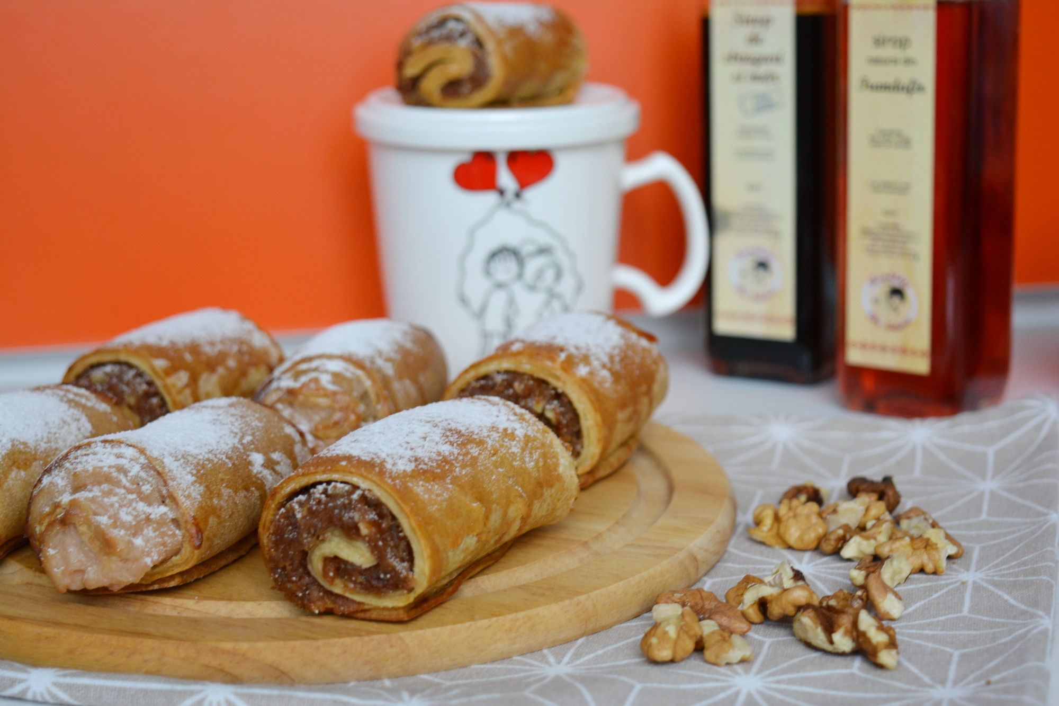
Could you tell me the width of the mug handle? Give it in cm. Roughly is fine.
4 cm, roughly.
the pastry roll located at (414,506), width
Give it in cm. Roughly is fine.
I'd estimate 5 cm.
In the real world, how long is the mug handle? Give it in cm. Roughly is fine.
Somewhere around 6 cm.
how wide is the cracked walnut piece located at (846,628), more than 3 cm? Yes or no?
no
